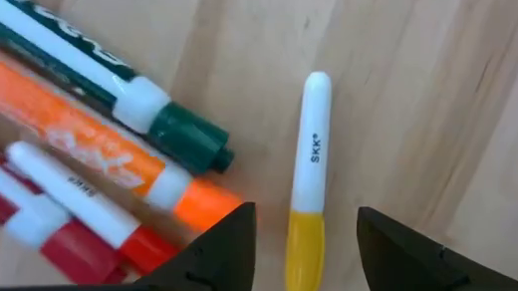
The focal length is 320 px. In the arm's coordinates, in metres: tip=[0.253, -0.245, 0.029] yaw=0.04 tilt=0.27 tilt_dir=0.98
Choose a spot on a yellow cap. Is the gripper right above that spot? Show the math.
Yellow cap: at (305, 255)
Where the gripper would land: (301, 210)
Error right in the picture ≈ 0.000 m
Error up in the picture ≈ -0.018 m
Picture right, in the arm's axes = (cos(yaw), sin(yaw)) = (cos(0.04), sin(0.04)) = (0.999, 0.040)
Picture up, in the arm's axes = (-sin(yaw), cos(yaw)) = (-0.040, 0.999)
Move = error right × picture right + error up × picture up = 0.000 × (0.999, 0.040) + (-0.018) × (-0.040, 0.999) = (0.001, -0.018) m
Target = tip + move = (0.253, -0.245) + (0.001, -0.018) = (0.254, -0.263) m
Distance to move = √(0.001² + (-0.018)²) = 0.018 m
Lined up (within 0.02 m)? 0.018 < 0.02, so yes
